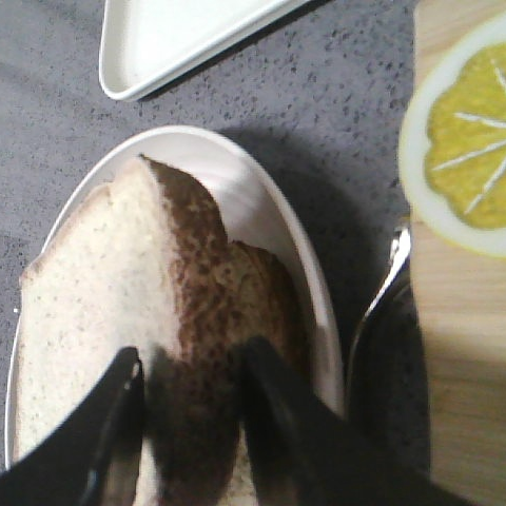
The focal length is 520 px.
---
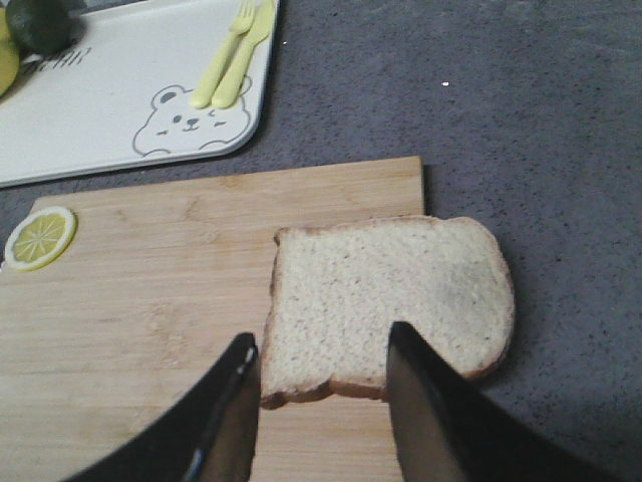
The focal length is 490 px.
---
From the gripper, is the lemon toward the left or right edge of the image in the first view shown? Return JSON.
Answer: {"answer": "right"}
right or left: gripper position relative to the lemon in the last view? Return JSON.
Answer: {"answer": "right"}
